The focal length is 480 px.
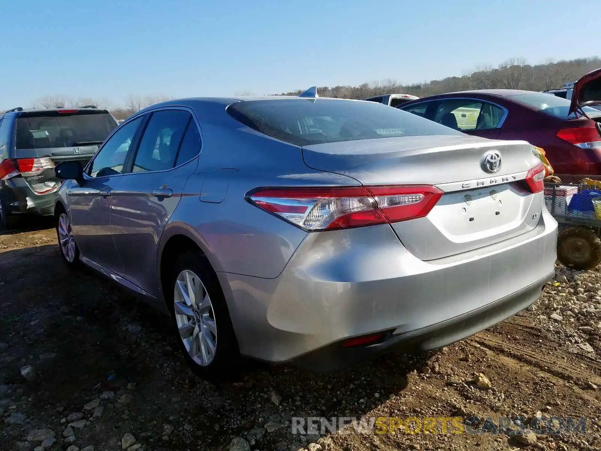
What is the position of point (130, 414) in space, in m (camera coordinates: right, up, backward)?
(-0.89, -0.98, -2.49)

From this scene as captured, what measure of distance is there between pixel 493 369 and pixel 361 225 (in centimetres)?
143

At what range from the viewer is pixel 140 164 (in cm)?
337

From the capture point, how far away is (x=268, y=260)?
82.1 inches

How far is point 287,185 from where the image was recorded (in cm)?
208

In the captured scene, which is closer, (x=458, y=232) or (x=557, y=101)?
(x=458, y=232)

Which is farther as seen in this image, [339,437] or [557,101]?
[557,101]

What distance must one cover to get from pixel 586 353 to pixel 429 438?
1338 mm

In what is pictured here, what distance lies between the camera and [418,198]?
2063mm

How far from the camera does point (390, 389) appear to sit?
260 cm

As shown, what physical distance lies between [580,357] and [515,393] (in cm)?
64

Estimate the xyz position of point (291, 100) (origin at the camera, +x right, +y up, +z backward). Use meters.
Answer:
(-0.06, 0.82, -3.15)

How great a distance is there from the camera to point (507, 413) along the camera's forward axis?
236 centimetres

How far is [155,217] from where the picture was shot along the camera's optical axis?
9.59 feet

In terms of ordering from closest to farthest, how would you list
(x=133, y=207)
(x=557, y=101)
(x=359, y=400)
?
1. (x=359, y=400)
2. (x=133, y=207)
3. (x=557, y=101)

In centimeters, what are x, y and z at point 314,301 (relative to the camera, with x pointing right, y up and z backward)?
(6, -31, -197)

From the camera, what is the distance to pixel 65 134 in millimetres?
7022

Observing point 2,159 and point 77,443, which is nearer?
point 77,443

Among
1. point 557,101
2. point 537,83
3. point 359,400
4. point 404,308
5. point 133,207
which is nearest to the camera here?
point 404,308

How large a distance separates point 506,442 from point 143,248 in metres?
2.36

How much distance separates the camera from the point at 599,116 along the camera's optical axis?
558cm

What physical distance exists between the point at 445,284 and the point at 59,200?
4323 millimetres

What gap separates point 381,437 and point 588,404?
1077mm
